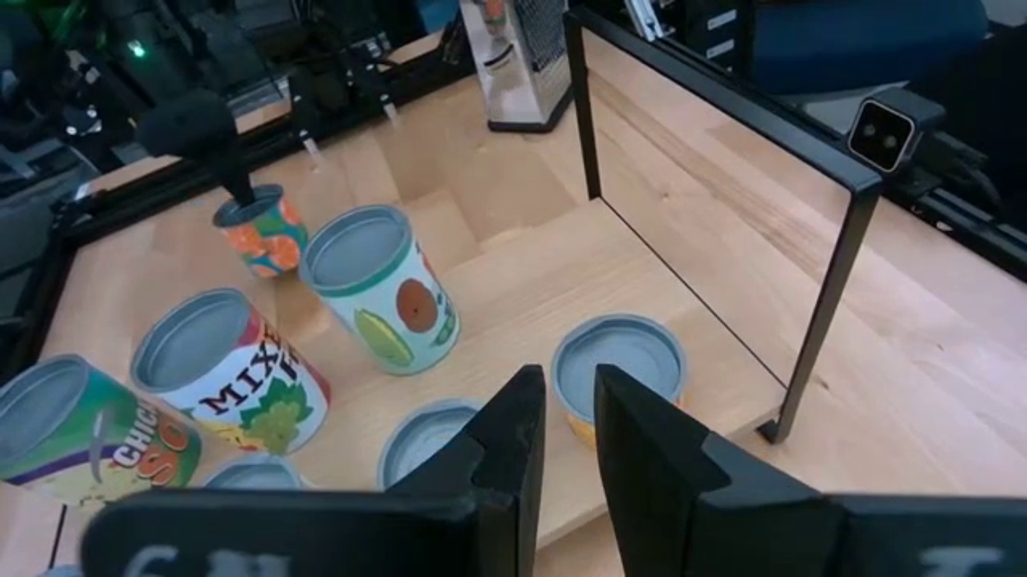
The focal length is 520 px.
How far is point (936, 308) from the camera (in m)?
0.318
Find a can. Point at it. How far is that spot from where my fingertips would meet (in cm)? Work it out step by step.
Where the fingertips would meet: pixel (566, 385), depth ≈ 11.0 cm
Can: pixel (215, 363), depth ≈ 25.1 cm
Forward = object depth - fingertip depth = 25.1 - 11.0 = 14.1 cm
Right of the fingertips ≈ -15.7 cm
Down from the fingertips ≈ 1.4 cm
Total distance = √(forward² + right² + down²) = √(14.1² + (-15.7)² + 1.4²) = 21.1 cm
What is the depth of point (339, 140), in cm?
64.2
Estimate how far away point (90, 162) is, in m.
2.140
